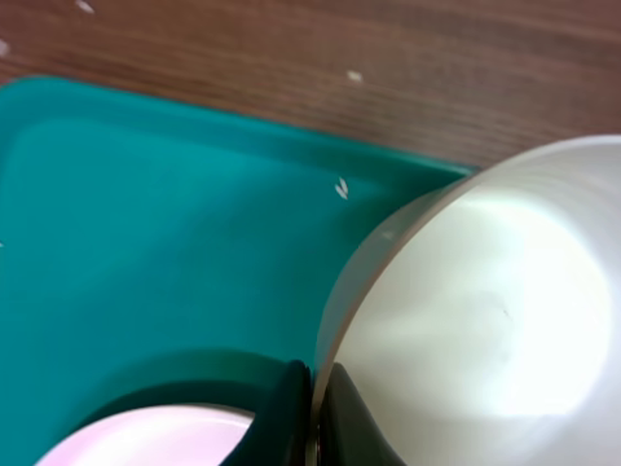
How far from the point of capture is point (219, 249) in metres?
0.190

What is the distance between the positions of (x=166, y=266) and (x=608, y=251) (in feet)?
0.556

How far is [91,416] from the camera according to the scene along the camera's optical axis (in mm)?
201

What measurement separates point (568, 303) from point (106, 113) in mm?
194

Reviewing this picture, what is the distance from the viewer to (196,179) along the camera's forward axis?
0.189 meters

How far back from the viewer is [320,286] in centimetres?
18.6

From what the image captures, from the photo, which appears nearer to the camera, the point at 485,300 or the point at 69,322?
the point at 485,300

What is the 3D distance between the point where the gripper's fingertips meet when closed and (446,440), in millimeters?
58

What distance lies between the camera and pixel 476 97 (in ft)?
0.586

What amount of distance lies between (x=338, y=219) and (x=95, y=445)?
14.6 cm

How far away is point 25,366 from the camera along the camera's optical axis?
0.664ft

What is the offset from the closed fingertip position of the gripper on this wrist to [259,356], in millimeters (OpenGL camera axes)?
(-24, -22, -96)

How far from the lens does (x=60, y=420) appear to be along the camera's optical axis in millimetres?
202

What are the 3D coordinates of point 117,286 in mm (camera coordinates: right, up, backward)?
(-90, -25, -196)

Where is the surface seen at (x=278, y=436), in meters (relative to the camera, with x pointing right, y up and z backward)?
(-0.005, -0.030, -0.062)

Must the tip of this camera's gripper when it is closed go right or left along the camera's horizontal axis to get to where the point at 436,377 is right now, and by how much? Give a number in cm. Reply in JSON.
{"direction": "right", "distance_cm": 3.7}

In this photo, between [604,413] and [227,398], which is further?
[227,398]

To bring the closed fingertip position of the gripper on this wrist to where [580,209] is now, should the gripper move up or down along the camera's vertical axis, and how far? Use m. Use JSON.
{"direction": "up", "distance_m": 0.041}

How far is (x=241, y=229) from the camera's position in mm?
188

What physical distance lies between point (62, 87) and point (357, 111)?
0.128m

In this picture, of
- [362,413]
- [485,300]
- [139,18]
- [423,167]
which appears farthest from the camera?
[139,18]

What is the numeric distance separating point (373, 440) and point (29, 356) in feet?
0.671

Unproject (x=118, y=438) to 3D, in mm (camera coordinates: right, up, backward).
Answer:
(-84, -90, -184)

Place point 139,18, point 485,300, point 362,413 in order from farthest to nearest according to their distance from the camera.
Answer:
1. point 139,18
2. point 485,300
3. point 362,413

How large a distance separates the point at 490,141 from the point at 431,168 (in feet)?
0.110

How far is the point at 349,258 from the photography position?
0.598 feet

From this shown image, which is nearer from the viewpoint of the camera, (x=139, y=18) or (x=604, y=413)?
(x=604, y=413)
